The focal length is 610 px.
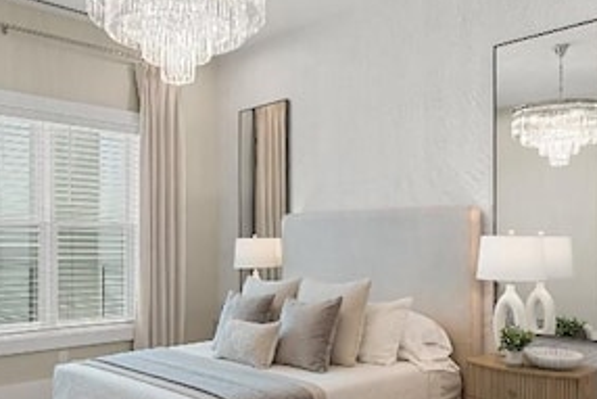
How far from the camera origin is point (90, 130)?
194 inches

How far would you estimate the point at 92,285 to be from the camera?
16.1ft

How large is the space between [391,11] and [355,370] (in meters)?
2.62

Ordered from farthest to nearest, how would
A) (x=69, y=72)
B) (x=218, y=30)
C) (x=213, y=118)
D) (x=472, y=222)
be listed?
1. (x=213, y=118)
2. (x=69, y=72)
3. (x=472, y=222)
4. (x=218, y=30)

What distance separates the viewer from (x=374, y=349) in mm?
3577

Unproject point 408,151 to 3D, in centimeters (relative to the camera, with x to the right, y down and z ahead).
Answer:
(75, -32, 438)

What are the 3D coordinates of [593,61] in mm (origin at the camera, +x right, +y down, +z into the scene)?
(1604, -739, 3533)

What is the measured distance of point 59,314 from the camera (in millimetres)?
4667

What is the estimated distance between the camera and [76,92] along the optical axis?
4.81 meters

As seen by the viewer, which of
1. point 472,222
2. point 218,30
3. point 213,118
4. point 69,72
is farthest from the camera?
point 213,118

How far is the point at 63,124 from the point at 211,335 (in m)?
2.34

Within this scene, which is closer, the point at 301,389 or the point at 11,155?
the point at 301,389

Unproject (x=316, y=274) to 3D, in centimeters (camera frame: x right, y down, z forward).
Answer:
(12, 60, 471)

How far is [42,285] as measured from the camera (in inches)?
180

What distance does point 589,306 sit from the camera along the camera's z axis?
11.3 ft

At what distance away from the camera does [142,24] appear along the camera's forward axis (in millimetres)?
2696

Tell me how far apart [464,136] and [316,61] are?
151 centimetres

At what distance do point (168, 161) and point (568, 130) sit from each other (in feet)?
10.2

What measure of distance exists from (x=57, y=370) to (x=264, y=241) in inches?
82.2

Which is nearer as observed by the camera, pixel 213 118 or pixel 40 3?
pixel 40 3

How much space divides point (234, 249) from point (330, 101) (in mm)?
1554

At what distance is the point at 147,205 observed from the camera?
5.05 m

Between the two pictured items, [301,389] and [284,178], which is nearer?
[301,389]
